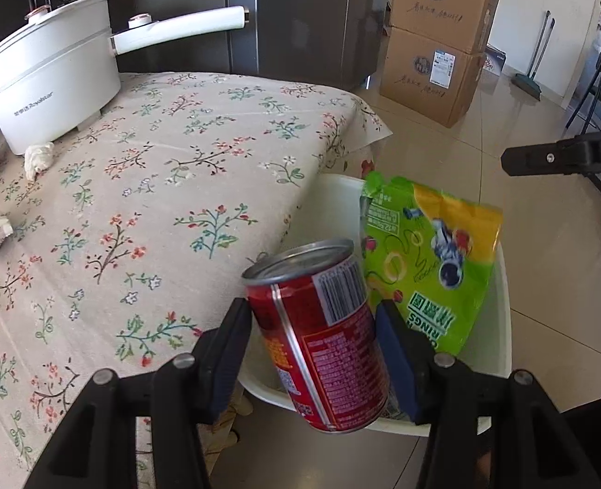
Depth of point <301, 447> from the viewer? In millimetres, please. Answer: 344 mm, roughly.
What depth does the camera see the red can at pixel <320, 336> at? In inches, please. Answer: Its depth is about 4.0 in.
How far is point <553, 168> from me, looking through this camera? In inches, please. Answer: Roughly 4.5 in.
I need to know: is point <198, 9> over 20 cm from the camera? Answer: Yep.
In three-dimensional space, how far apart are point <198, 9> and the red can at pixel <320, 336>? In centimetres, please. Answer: Around 60.9 cm, point to point.
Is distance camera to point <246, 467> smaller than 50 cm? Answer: Yep.
